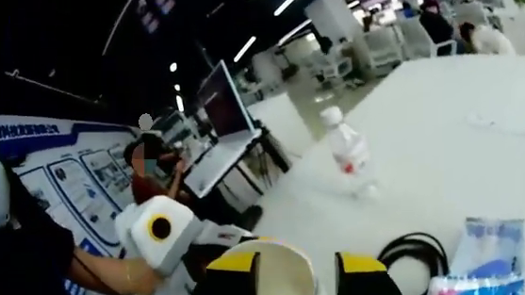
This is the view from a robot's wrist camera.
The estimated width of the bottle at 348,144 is 6.0 centimetres.
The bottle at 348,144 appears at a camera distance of 30.9 centimetres.
